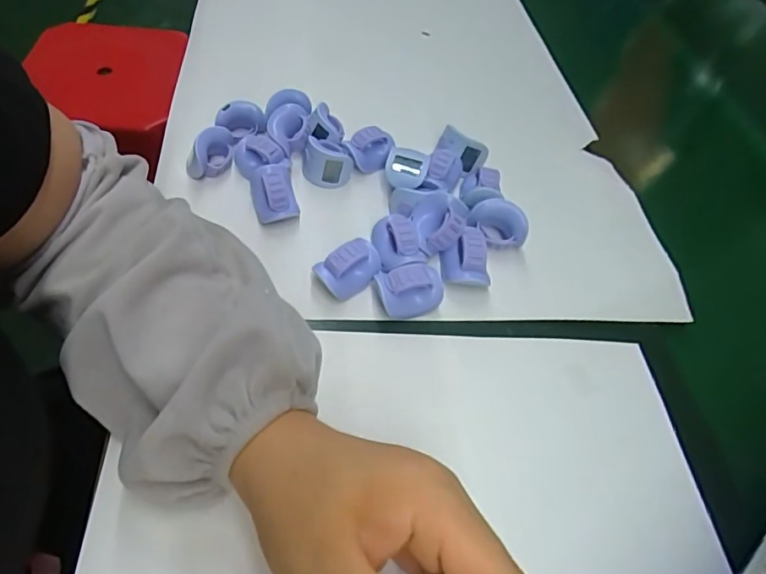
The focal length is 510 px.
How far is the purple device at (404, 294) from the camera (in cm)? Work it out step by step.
Endpoints: (380, 300), (441, 280)
Actual size ≈ 4.1 cm
Size in pixels = √((441 − 380)² + (300 − 280)²) = 64 px
Depth = focal length × actual size ÷ size in pixels = 510 × 4.1 ÷ 64 = 32.7 cm
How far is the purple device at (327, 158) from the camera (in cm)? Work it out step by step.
Endpoints: (327, 140), (327, 188)
Actual size ≈ 3.7 cm
Size in pixels = 188 − 140 = 48 px
Depth = focal length × actual size ÷ size in pixels = 510 × 3.7 ÷ 48 = 39.3 cm
